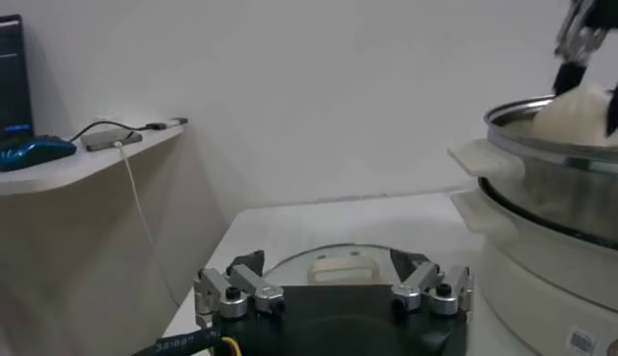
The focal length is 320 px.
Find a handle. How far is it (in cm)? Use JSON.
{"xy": [486, 161], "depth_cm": 29.1}
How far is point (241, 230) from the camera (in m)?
0.640
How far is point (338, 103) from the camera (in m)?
0.661
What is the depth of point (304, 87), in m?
0.656
